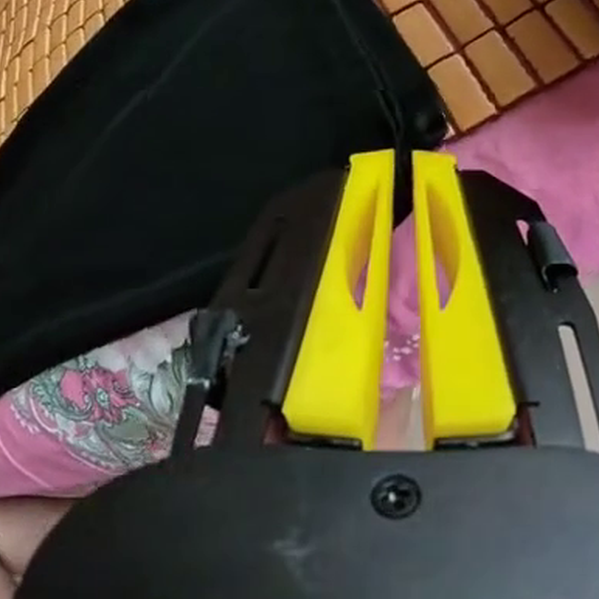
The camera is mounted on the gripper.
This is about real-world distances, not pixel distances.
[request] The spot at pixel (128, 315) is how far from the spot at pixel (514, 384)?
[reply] 23.7 cm.
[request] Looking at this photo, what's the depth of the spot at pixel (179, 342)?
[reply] 25.2 cm.
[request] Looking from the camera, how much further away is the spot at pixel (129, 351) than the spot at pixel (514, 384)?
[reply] 20.3 cm.
